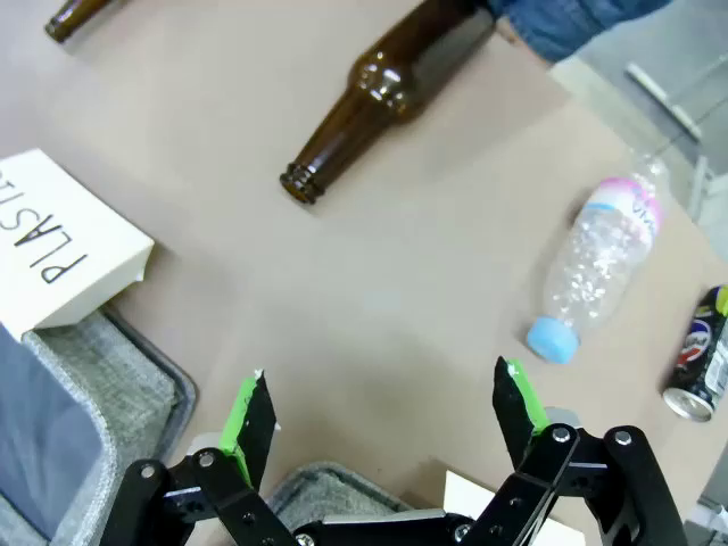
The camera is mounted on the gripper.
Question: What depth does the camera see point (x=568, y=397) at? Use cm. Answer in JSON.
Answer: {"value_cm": 19.3}

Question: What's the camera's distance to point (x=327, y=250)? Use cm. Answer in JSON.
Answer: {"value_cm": 20.4}

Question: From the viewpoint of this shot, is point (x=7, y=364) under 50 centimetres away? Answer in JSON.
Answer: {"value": true}

